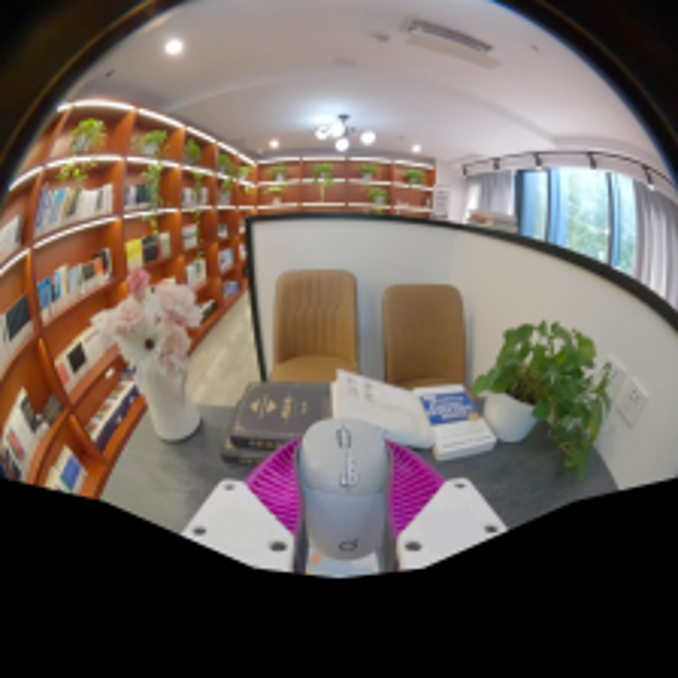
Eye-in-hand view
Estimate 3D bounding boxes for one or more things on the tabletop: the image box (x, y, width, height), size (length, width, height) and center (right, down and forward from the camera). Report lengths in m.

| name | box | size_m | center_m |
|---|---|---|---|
| blue and white book | [412, 384, 84, 76] | [0.203, 0.145, 0.030] | [0.252, 0.185, 0.541] |

